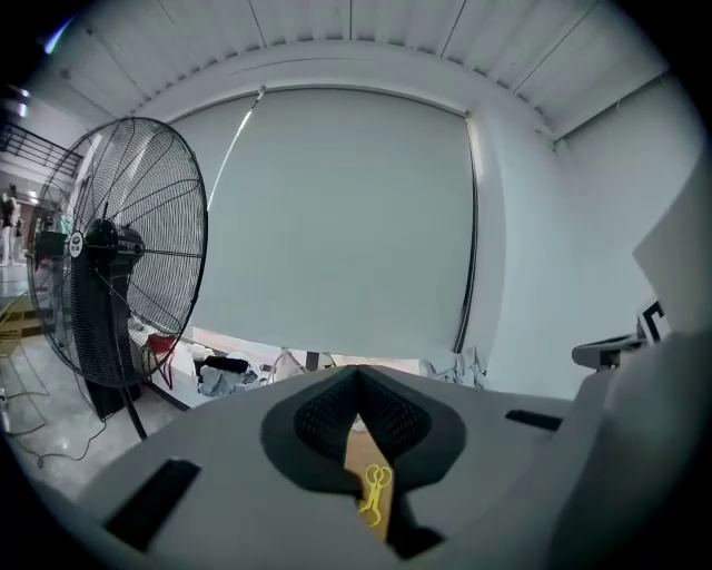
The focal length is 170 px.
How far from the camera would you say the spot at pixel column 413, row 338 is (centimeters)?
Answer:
95.8 cm
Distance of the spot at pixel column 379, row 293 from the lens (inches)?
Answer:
36.5 in
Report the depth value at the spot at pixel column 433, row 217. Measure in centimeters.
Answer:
93.6 cm
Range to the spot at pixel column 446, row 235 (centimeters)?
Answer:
94.7 cm
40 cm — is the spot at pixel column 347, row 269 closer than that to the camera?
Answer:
no
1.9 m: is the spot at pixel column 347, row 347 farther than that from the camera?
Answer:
no
